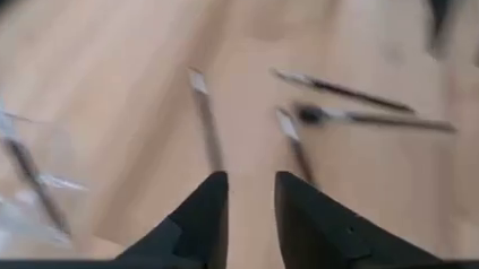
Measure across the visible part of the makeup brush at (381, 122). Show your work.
Real size ≈ 14.8 cm
Edge pixels: (297, 112), (451, 132)
Apparent size = √((451 - 297)² + (132 - 112)²) = 155 px
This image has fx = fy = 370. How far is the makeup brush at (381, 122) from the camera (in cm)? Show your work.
Distance from the camera = focal length × real size / apparent size = 370 × 14.8 / 155 = 35.3 cm
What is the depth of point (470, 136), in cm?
34.9
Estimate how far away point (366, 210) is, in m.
0.301
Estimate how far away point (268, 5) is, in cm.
46.5
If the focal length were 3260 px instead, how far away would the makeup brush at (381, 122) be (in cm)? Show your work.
Distance from the camera = focal length × real size / apparent size = 3260 × 14.8 / 155 = 311.3 cm
